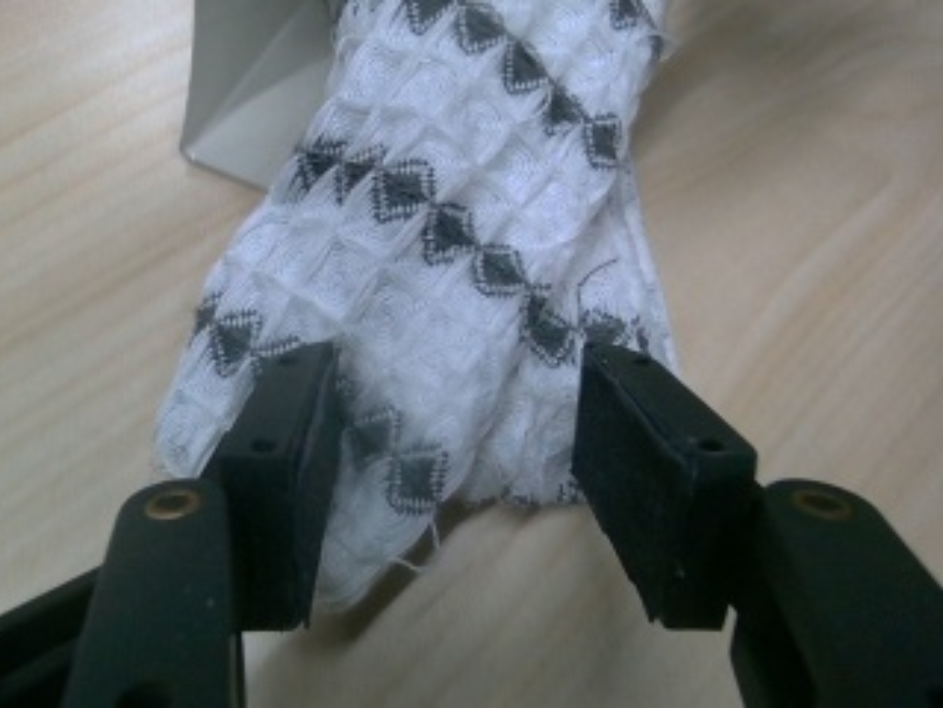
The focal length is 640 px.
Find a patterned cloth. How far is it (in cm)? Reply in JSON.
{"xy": [464, 252], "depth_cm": 10.1}
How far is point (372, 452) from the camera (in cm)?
9.5
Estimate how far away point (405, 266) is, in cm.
10.0
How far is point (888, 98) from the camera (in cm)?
16.5
